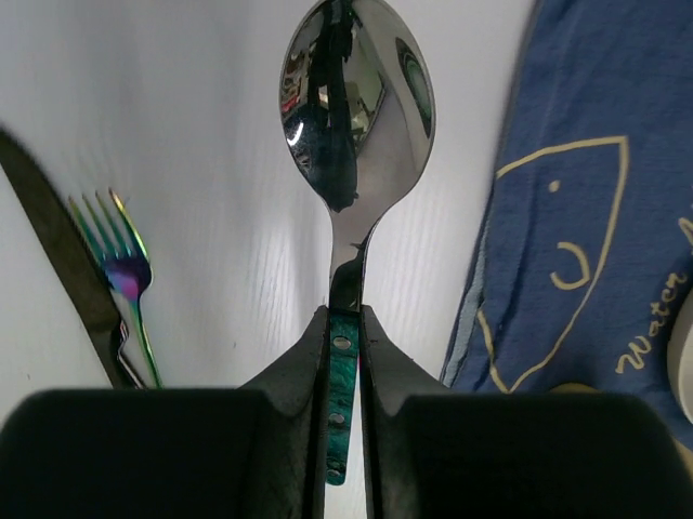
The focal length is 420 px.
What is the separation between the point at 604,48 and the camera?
22.0 centimetres

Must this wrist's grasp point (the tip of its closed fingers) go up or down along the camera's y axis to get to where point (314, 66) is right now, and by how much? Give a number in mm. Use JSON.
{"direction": "up", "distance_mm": 68}

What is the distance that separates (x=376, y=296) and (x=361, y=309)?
0.383 ft

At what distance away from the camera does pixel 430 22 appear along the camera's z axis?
0.201 m

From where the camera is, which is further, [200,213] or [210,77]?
[200,213]

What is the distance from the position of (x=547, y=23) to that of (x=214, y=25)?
6.30 inches

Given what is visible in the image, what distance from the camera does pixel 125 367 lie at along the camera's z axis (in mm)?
232

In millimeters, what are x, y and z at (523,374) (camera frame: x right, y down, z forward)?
(121, 78, 295)

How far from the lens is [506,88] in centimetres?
22.1

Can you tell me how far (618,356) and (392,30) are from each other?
31.0 centimetres

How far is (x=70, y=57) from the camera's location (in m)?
0.177

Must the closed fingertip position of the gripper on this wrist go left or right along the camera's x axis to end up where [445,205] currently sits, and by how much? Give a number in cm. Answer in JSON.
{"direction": "right", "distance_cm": 5.6}

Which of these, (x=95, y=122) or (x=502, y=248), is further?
(x=502, y=248)

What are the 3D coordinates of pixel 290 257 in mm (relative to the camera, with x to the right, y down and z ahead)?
(-32, -3, 232)

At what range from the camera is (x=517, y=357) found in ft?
0.931

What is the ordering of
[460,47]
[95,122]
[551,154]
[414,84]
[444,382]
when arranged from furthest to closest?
[444,382], [551,154], [460,47], [95,122], [414,84]

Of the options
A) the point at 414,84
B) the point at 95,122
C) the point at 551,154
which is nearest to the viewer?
the point at 414,84

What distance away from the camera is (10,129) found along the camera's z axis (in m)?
0.182

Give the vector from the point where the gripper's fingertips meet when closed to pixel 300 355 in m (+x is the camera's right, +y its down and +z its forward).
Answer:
(-0.010, 0.004, -0.052)

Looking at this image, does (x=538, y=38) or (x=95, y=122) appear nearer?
(x=95, y=122)

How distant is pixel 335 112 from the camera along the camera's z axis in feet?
0.362

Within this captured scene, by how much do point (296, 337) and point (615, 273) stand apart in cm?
21.7

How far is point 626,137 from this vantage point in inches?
9.64

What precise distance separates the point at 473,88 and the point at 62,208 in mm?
210

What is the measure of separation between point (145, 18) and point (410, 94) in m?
0.136

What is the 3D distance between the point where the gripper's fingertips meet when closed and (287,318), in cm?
10.3

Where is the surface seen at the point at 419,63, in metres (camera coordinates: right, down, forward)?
(0.018, -0.051, 0.108)
